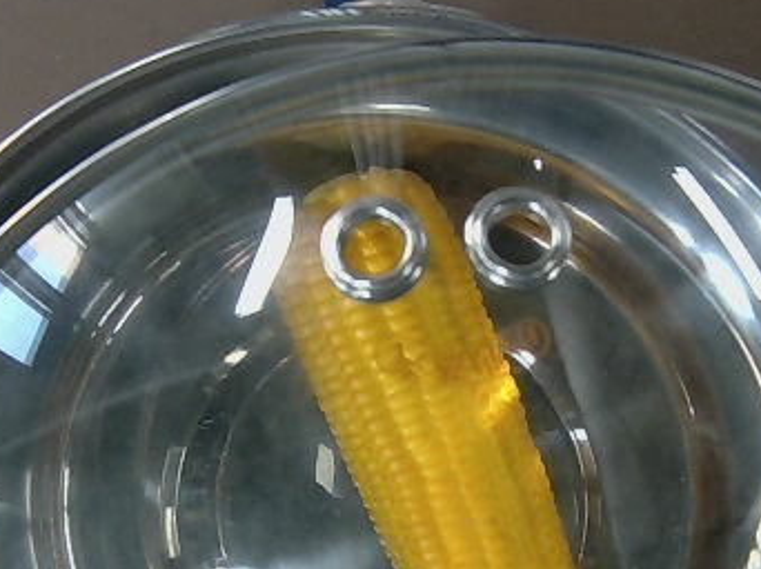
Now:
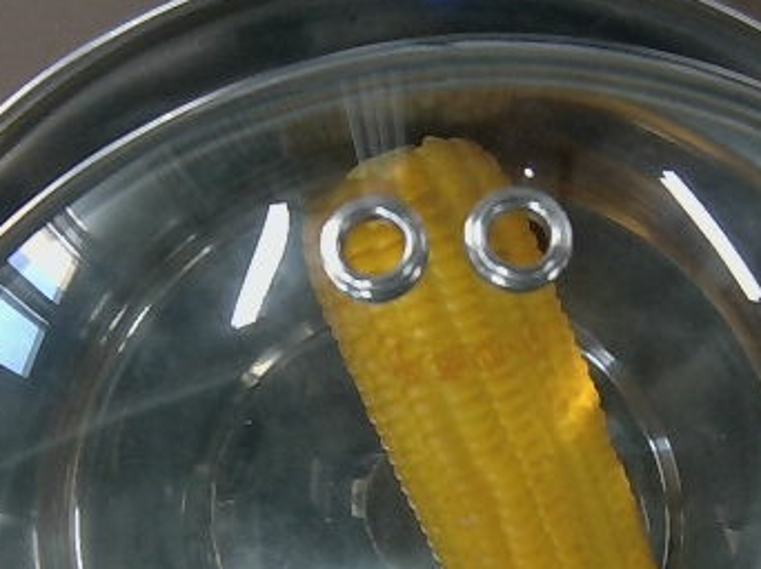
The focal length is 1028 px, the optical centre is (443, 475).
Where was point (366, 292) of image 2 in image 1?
moved
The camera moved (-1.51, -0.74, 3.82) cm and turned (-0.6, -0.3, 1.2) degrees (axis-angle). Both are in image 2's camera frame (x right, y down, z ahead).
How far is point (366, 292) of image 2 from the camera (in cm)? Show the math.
Match in image 1: it moved, so can't triangulate
Depth ≈ 22.0 cm
